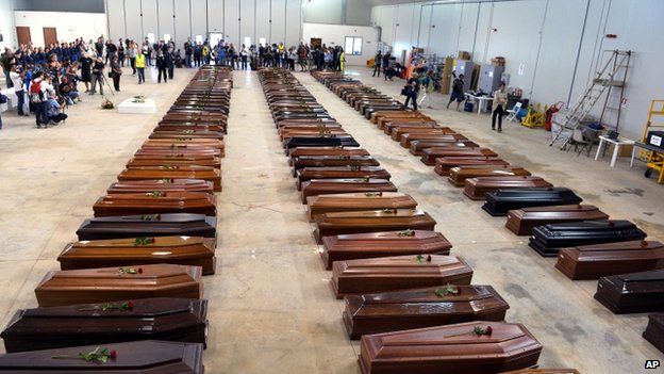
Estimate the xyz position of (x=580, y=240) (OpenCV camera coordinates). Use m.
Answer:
(3.28, 0.70, 6.46)

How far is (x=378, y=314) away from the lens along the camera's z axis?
432cm

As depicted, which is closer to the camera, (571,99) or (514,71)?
(571,99)

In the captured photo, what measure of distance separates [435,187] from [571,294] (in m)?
3.76

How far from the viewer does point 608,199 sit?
8.88 m

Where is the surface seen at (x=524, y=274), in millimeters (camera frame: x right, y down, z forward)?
(2355, 1070, 5992)

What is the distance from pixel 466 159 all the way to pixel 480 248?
3522mm

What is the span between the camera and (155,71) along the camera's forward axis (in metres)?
25.3

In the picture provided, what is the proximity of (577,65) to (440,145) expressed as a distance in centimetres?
630

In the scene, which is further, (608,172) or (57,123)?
(57,123)

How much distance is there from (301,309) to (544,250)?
3.45 m

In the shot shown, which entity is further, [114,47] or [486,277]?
[114,47]

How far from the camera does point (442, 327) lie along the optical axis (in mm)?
4043

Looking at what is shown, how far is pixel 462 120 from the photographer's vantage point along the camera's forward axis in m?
16.0

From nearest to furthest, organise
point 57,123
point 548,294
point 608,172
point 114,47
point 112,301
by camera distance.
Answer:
point 112,301 < point 548,294 < point 608,172 < point 57,123 < point 114,47

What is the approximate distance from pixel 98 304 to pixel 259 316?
57.2 inches

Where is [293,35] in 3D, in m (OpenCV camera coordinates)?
(-2.43, -9.45, 30.56)

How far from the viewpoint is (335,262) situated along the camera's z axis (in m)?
5.31

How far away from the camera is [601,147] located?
12.3m

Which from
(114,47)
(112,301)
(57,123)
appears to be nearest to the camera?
(112,301)

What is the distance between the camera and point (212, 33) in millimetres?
29406

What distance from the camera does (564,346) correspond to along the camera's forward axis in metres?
4.62

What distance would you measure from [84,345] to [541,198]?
6689 mm
